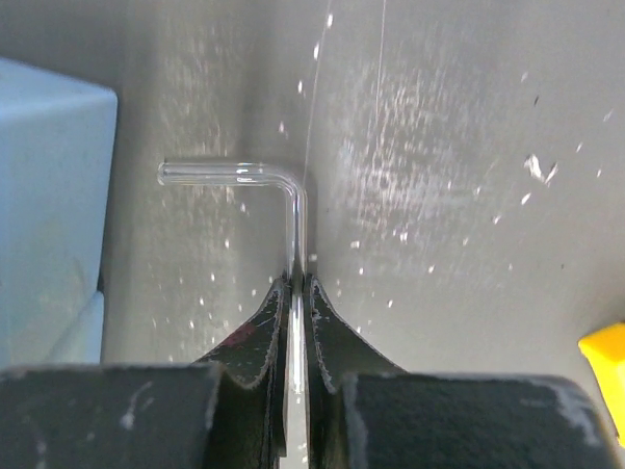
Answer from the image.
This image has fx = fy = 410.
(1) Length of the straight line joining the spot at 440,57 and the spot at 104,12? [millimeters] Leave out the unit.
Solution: 97
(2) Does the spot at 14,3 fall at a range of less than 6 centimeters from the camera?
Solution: nope
